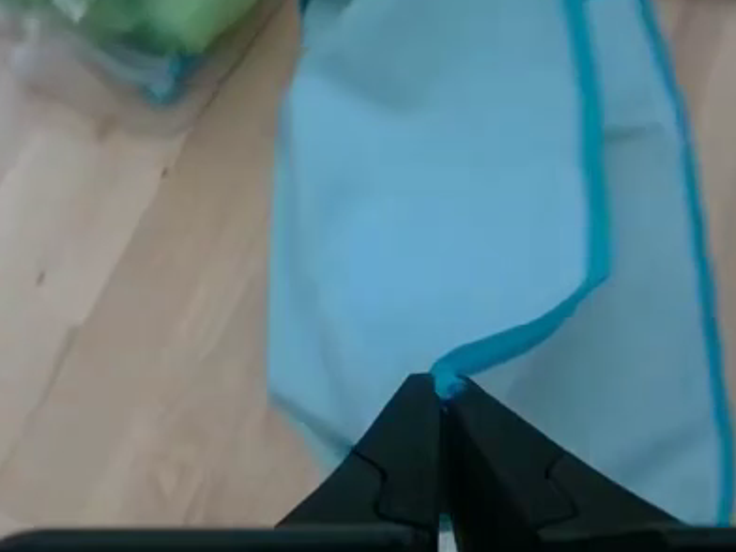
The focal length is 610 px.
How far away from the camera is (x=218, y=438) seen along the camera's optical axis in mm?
278

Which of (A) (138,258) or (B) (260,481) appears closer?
(B) (260,481)

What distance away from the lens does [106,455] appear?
0.925ft

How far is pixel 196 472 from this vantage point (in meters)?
0.273

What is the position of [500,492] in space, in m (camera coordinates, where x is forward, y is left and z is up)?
(0.067, -0.015, -0.024)

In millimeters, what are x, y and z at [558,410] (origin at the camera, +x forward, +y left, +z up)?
(261, -84, -59)

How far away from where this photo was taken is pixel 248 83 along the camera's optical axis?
1.159ft

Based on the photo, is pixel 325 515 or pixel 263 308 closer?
pixel 325 515

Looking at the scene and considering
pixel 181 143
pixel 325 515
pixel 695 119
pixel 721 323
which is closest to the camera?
pixel 325 515

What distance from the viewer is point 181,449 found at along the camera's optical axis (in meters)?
0.278

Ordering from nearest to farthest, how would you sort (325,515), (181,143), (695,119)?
(325,515)
(695,119)
(181,143)

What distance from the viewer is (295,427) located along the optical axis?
0.902 feet

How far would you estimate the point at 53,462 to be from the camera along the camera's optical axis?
0.284 metres

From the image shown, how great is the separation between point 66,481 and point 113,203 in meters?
0.145

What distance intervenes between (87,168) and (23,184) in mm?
38

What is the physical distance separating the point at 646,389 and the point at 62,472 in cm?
26.8

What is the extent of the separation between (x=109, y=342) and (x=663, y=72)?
0.317 m

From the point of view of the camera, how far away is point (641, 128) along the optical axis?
308 mm

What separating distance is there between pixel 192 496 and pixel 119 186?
17.3cm

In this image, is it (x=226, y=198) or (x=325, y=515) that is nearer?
(x=325, y=515)

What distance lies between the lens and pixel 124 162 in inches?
13.53

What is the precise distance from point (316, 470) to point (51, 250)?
188 mm

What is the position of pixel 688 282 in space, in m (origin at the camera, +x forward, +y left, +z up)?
(0.275, -0.148, -0.003)
